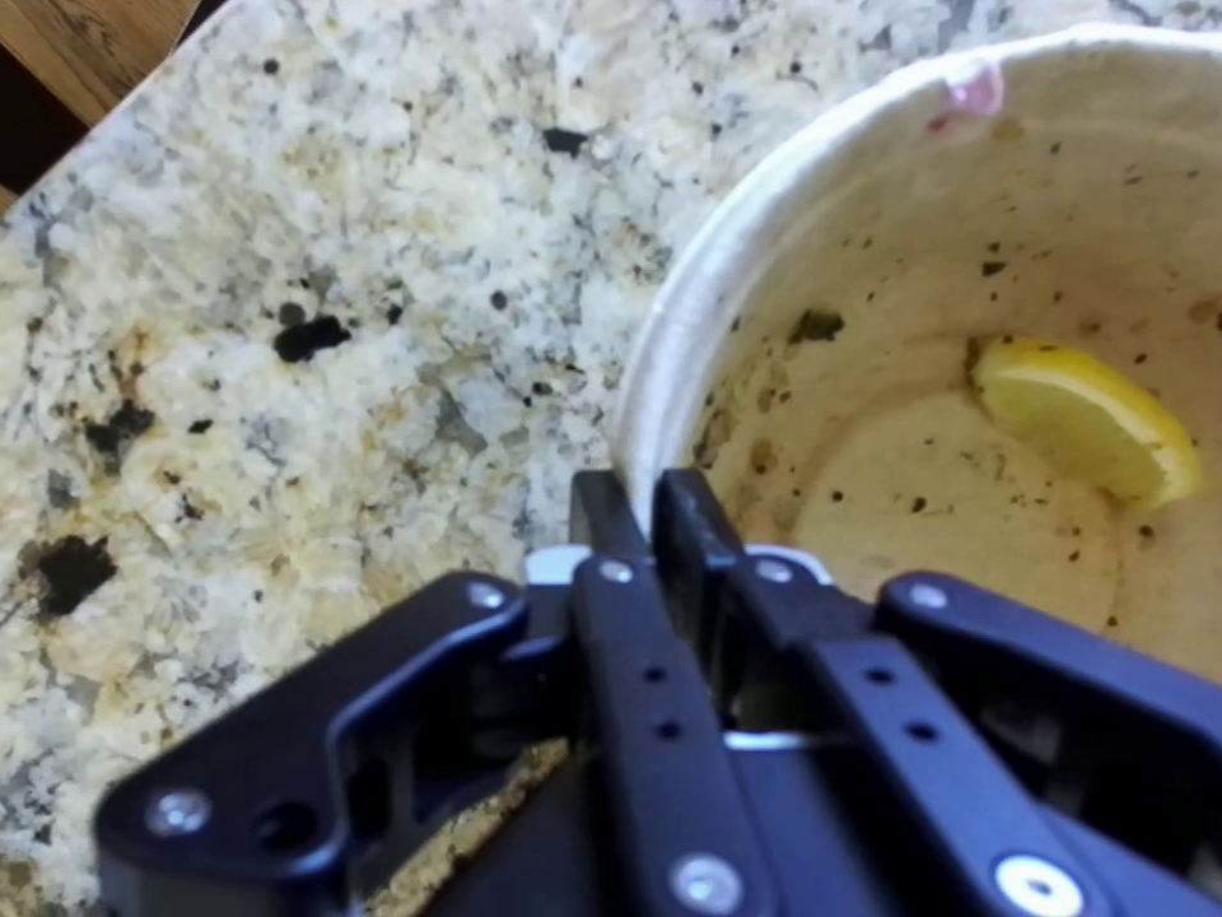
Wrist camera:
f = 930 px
Could you tell me whether the lemon wedge would fit into a gap 50 mm wide? (yes/no) Yes.
What is the true length of the lemon wedge, not its size in pixels? Give it in millimetres. Number only. 58
